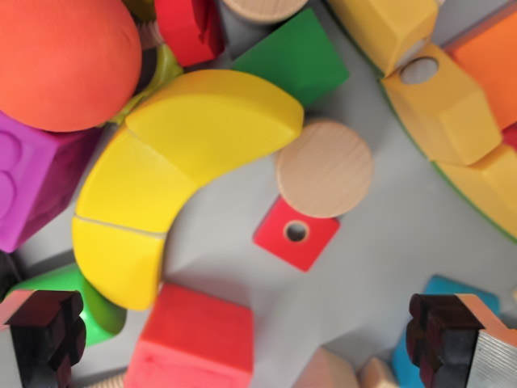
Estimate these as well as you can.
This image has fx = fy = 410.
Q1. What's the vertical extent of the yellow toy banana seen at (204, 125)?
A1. 6cm

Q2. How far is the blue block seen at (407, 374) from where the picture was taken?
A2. 23cm

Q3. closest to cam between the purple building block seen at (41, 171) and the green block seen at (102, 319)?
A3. the purple building block

